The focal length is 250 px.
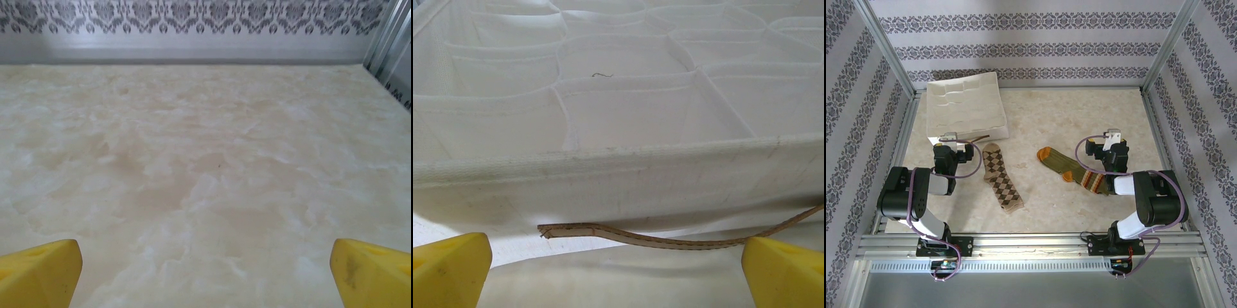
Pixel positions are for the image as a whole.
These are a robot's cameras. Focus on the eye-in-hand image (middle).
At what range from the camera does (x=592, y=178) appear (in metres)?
0.08

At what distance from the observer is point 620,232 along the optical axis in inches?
4.36

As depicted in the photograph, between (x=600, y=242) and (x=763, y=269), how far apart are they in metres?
0.09

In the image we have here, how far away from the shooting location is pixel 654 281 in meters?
0.15

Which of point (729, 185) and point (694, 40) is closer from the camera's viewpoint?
point (729, 185)

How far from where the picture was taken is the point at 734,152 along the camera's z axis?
3.04 inches

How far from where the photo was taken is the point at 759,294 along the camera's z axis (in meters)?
0.08

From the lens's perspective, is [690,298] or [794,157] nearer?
[794,157]

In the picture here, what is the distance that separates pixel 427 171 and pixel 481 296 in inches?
4.47

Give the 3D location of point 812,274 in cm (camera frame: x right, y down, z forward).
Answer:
(5.1, 3.1, 6.4)

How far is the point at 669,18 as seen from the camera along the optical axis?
22.4cm

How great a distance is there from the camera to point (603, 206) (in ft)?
0.32

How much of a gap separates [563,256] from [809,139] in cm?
14.1

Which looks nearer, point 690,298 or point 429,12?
point 690,298

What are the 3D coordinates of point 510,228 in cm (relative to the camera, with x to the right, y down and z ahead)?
(-4.3, 3.0, 10.4)

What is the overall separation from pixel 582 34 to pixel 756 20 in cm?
14.5

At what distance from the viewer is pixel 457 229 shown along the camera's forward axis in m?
0.10
